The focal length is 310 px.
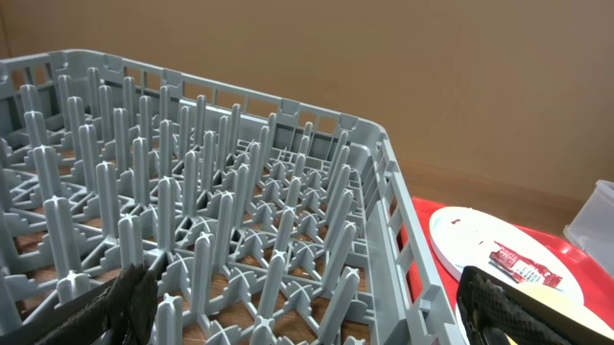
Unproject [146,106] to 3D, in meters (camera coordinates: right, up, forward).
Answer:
(-0.205, 0.085, 0.393)

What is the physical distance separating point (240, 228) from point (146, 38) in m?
0.423

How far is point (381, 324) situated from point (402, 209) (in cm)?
10.3

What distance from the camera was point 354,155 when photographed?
1.668ft

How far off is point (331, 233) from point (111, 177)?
0.687 ft

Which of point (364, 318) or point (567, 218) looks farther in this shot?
point (567, 218)

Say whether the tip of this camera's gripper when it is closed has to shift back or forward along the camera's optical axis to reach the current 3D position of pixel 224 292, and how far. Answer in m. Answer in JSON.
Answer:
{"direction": "forward", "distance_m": 0.164}

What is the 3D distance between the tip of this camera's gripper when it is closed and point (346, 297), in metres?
0.141

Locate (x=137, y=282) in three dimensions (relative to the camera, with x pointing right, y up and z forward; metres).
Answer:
(-0.047, -0.030, 0.086)

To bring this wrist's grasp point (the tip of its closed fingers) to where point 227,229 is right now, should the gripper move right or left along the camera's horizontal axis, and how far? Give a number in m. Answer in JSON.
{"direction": "left", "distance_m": 0.068}

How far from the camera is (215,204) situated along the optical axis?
1.155 ft

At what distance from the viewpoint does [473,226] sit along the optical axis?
1.463 ft

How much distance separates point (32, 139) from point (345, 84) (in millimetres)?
461

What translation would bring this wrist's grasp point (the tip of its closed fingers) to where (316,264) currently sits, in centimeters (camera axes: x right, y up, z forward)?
(1.0, -6.2, 23.2)

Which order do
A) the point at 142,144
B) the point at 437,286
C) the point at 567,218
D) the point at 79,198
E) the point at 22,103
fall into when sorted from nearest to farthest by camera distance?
1. the point at 437,286
2. the point at 142,144
3. the point at 79,198
4. the point at 22,103
5. the point at 567,218

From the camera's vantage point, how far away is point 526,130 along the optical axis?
23.94 inches

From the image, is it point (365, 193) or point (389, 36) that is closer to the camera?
point (365, 193)

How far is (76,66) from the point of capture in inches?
17.29

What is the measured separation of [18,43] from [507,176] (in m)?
0.988

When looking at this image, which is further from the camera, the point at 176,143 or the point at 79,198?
the point at 176,143

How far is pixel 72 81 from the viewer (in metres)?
0.409

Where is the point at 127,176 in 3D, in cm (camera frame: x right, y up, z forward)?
(-20.1, -0.4, 34.4)

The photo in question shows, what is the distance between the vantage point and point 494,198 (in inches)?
23.08

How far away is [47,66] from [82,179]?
0.605 ft

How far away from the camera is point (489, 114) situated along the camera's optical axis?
1.949 ft

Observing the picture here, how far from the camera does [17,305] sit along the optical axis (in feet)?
0.738

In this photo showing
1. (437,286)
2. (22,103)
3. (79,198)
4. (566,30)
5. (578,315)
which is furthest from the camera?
(566,30)
